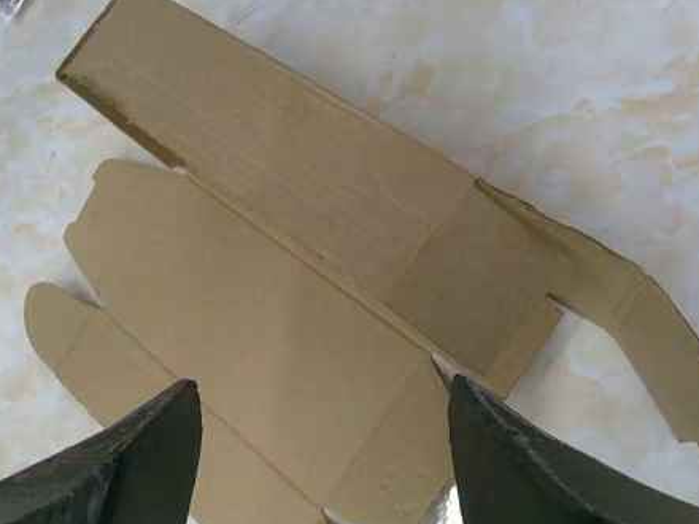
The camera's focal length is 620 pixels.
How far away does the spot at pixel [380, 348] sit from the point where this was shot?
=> 11.4 in
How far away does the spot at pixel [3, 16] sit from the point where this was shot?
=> 16.9 in
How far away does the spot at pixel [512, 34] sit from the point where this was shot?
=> 11.6 in
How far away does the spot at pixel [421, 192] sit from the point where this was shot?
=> 7.8 in
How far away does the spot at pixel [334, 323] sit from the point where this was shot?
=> 11.8 in
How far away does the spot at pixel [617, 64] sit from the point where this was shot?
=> 10.8 in
